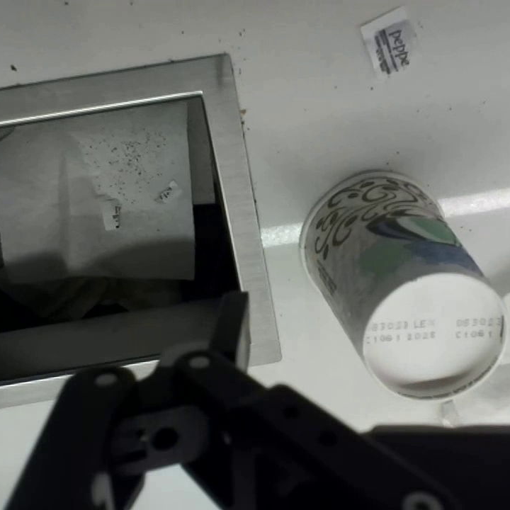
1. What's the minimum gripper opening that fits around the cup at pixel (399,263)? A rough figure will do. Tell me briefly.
The cup at pixel (399,263): about 6 cm.
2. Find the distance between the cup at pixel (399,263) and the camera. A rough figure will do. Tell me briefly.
Roughly 21 cm from the viewpoint.
